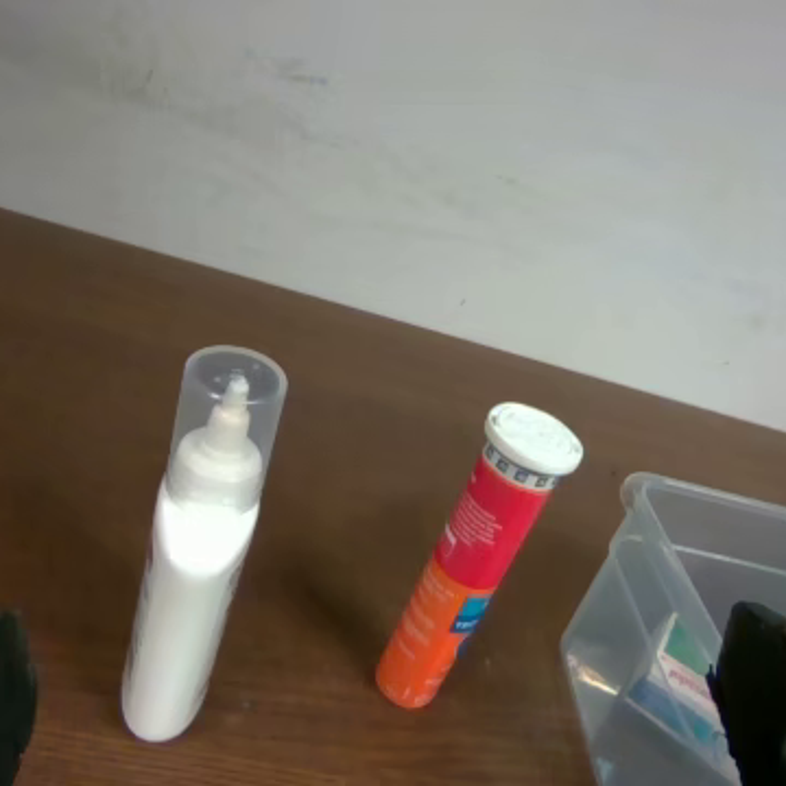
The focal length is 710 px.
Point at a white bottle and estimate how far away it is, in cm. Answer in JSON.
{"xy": [236, 383], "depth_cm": 20.0}
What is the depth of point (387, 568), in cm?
36.4
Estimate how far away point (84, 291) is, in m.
0.50
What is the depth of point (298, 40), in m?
0.52
